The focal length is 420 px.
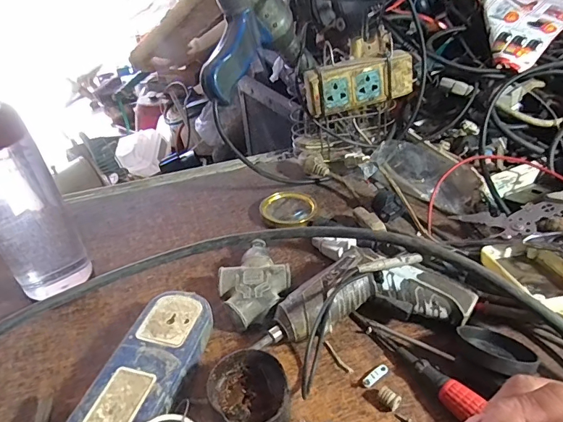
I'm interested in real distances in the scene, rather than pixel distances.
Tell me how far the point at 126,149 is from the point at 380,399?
179.0 centimetres

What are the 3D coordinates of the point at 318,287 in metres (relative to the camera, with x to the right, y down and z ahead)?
(0.032, 0.066, 0.360)

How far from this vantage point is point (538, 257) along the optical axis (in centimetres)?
41.0

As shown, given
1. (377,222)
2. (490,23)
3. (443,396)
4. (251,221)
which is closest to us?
(443,396)

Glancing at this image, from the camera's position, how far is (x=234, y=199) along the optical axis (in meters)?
0.548

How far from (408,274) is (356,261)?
0.047m

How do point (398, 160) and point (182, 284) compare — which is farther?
point (398, 160)

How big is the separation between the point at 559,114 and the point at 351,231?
1.112 feet

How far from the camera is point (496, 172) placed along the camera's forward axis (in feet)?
1.647

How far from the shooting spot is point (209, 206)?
1.767ft

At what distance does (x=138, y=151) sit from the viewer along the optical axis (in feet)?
6.140

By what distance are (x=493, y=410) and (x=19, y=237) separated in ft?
1.188

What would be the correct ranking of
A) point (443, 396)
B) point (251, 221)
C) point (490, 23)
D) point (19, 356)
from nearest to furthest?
point (443, 396), point (19, 356), point (251, 221), point (490, 23)

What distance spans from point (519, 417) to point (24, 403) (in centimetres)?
35.3

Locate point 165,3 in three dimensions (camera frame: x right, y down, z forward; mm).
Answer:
(-683, -1220, 2498)

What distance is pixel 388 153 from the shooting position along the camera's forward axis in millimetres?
551

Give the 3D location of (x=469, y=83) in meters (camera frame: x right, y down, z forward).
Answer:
(0.252, -0.171, 0.561)

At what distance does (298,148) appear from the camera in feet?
2.049

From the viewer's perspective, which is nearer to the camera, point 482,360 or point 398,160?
point 482,360

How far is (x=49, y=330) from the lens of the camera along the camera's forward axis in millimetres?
395

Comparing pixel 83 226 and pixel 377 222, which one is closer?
pixel 377 222

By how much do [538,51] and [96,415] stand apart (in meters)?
0.612

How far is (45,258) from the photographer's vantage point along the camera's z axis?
0.382 metres
